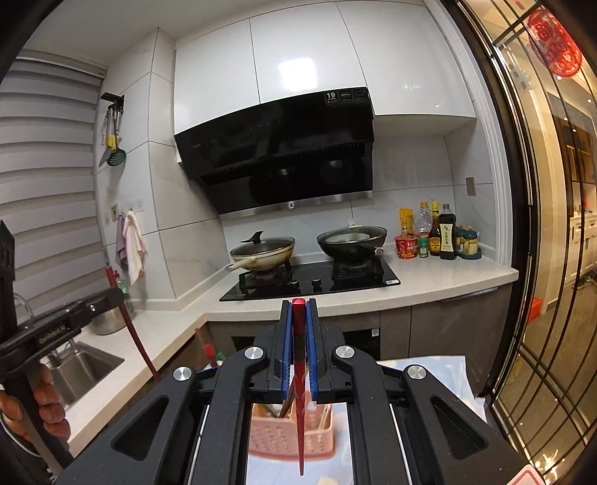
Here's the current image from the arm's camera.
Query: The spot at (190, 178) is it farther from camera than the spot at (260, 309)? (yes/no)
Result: yes
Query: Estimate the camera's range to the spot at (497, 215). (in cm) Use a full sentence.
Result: Measured from the camera, the spot at (497, 215) is 72.3 cm away.
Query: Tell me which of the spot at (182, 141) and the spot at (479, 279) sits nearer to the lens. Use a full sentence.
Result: Comparing the spot at (182, 141) with the spot at (479, 279), the nearer to the camera is the spot at (479, 279).
